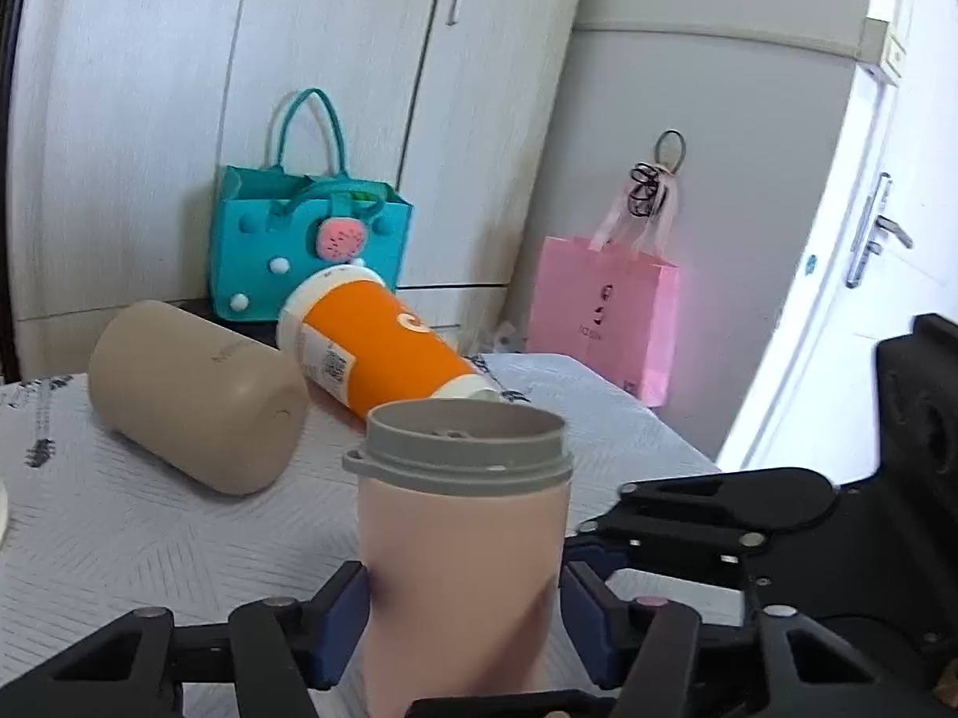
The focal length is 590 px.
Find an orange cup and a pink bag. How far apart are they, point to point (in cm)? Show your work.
Orange cup: at (354, 340), depth ≈ 33.8 cm
Pink bag: at (603, 300), depth ≈ 103.4 cm
Offset in the image plane ≈ 37.7 cm
Depth offset = 103.4 − 33.8 = 69.6 cm
Distance = √(offset in the image plane² + depth offset²) = √(37.7² + 69.6²) = 79.2 cm
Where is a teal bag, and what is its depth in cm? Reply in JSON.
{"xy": [279, 225], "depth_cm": 75.8}
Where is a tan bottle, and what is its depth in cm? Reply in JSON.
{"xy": [218, 403], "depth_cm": 24.8}
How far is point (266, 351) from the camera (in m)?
0.271
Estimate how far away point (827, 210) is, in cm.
72.4
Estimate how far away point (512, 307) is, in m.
1.344
